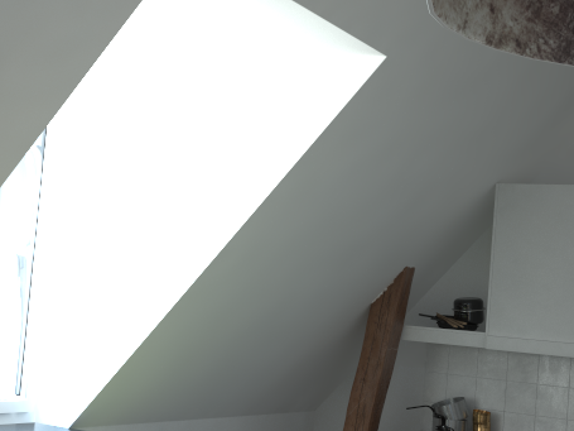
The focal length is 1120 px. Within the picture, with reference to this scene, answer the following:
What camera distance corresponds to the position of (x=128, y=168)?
4.97 m

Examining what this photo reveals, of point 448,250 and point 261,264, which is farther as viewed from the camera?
point 448,250

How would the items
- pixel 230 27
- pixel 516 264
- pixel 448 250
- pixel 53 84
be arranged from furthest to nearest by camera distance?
pixel 448 250 > pixel 516 264 > pixel 230 27 > pixel 53 84

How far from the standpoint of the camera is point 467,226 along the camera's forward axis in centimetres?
649

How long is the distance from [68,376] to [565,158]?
320 cm

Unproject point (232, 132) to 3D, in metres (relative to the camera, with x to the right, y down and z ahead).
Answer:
(-0.23, -0.35, 4.73)

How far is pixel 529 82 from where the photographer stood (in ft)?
18.2

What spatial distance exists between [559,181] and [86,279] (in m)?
2.96

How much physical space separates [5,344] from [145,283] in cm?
2256

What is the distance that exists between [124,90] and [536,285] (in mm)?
2508

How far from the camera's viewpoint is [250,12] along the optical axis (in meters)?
3.91

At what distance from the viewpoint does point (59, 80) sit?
324 centimetres

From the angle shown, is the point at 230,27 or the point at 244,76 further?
the point at 244,76

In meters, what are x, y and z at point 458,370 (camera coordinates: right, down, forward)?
(1.01, 0.92, 6.72)

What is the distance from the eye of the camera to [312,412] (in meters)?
7.09

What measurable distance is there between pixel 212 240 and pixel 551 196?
223 centimetres

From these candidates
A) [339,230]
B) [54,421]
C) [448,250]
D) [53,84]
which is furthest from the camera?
[448,250]

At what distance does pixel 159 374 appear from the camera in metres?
5.18

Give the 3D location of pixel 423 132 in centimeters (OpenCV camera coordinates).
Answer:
(62, -38, 516)

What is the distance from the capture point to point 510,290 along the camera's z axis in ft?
20.2

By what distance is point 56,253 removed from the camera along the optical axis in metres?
5.04

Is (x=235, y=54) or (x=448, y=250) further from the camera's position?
(x=448, y=250)

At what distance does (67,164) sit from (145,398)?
117 centimetres
